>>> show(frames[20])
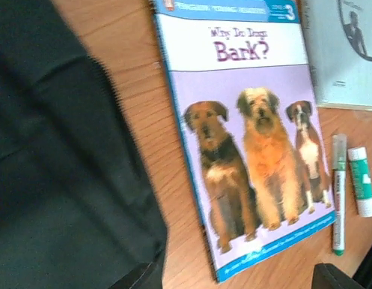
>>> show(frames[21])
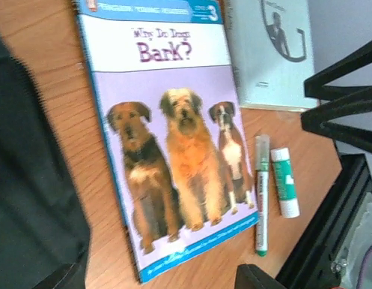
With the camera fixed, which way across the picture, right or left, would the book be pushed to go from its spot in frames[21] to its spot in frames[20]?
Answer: right
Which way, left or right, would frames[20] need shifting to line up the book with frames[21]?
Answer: left
